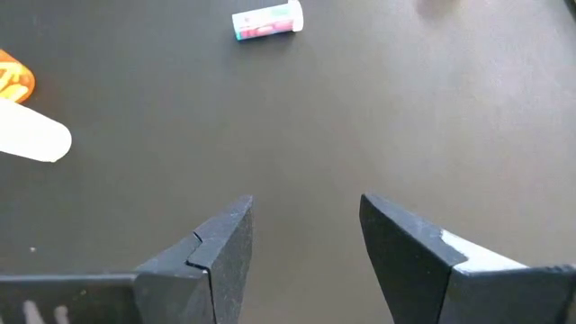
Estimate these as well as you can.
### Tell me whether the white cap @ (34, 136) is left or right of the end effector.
The answer is left.

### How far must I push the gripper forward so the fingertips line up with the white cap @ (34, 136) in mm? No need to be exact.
I'd say 101 millimeters.

